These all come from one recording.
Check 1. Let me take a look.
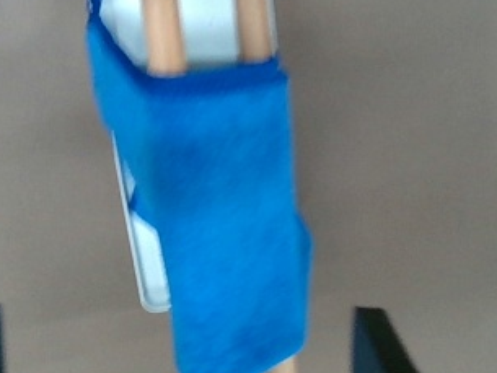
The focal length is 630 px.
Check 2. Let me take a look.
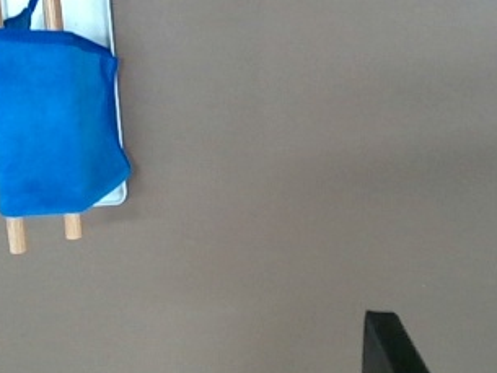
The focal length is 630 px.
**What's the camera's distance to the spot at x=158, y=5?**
60.0cm.

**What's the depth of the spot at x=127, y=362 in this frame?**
69.0cm.

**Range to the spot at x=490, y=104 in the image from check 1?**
42.6cm.

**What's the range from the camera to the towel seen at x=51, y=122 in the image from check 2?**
51.3cm.

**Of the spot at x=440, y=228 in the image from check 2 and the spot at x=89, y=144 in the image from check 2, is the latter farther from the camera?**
Nope.

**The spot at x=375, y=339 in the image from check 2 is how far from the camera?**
14.4cm.

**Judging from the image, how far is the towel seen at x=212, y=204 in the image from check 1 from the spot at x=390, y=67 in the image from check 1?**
18.3cm.

